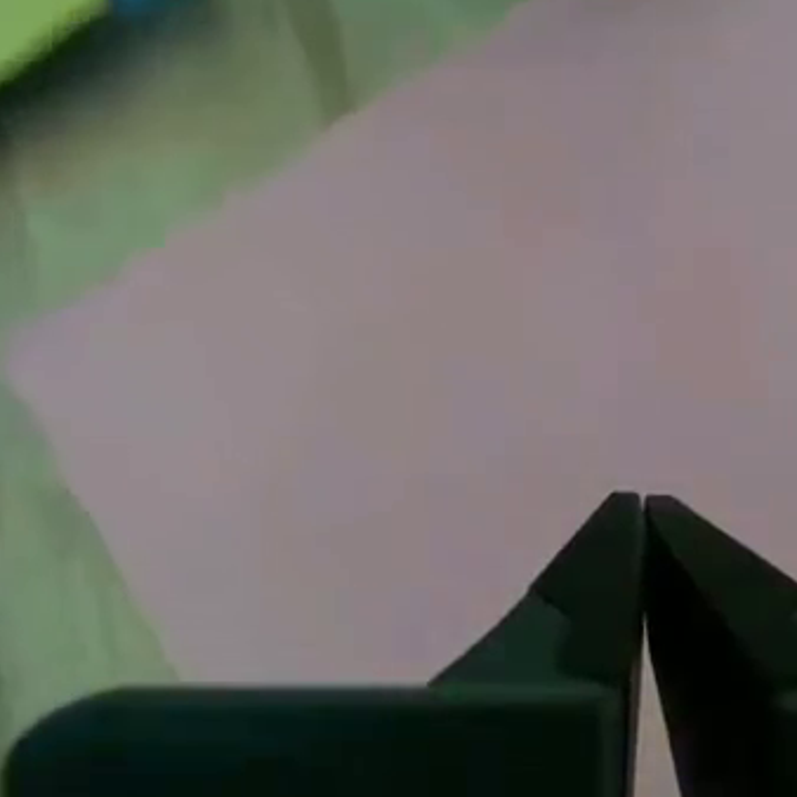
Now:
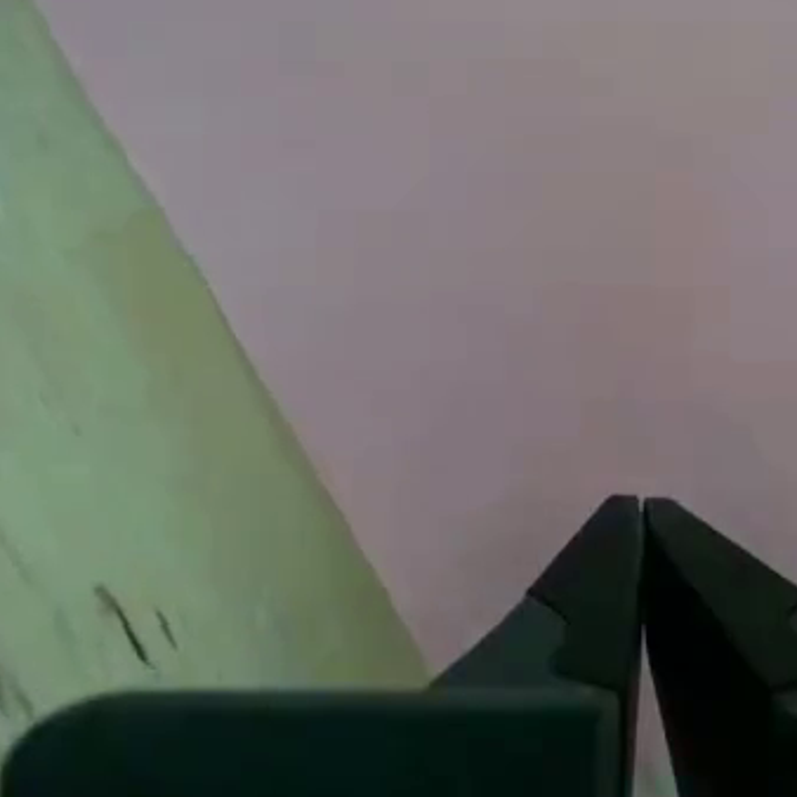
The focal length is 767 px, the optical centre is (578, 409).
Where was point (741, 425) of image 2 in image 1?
hidden
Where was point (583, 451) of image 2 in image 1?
hidden
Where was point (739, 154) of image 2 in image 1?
[719, 436]
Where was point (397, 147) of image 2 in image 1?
[489, 407]
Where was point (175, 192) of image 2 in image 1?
[338, 421]
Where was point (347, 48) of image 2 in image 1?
[464, 338]
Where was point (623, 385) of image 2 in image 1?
hidden
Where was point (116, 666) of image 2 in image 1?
hidden
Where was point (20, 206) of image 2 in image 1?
[235, 419]
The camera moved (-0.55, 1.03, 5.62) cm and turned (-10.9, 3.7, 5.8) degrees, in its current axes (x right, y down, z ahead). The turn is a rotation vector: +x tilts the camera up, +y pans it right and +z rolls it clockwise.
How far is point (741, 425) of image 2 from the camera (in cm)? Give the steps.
In image 1: hidden, so can't triangulate
Depth by eye: about 11.7 cm
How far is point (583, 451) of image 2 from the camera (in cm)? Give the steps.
In image 1: hidden, so can't triangulate
Depth by eye: about 11.8 cm
